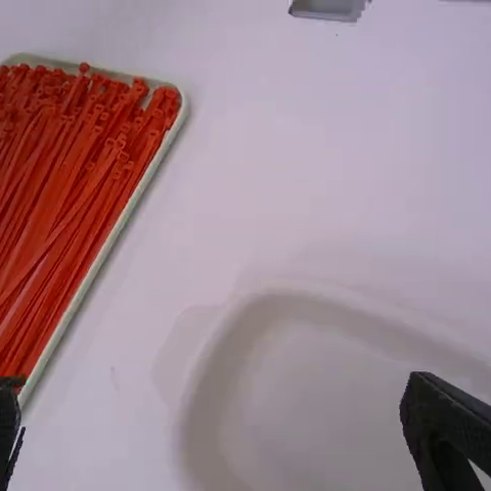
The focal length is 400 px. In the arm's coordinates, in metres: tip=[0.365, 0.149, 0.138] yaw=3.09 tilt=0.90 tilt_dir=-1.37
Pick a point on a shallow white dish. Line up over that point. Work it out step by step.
Shallow white dish: pixel (322, 389)
Spot straight below the gripper: (299, 412)
Error right in the image ~ 0.015 m
Error up in the image ~ 0.013 m
Image right, in the arm's axes = (cos(yaw), sin(yaw)) = (cos(3.09), sin(3.09)) = (-0.999, 0.052)
Image up, in the arm's axes = (-sin(yaw), cos(yaw)) = (-0.052, -0.999)
Move = error right * image right + error up * image up = 0.015 * (-0.999, 0.052) + 0.013 * (-0.052, -0.999) = (-0.016, -0.012) m
Goal = tip + move = (0.365, 0.149) + (-0.016, -0.012) = (0.349, 0.137) m
Length of the move = sqrt((-0.016)**2 + (-0.012)**2) = 0.02000 m
Already lined up (within 0.02 m)? 0.02000 >= 0.02, so no
